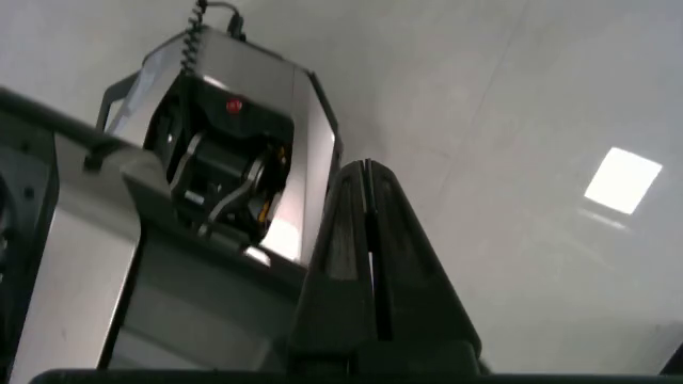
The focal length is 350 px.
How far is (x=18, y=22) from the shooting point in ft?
3.065

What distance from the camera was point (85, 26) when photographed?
922 mm

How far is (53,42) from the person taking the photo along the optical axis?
94.1 cm
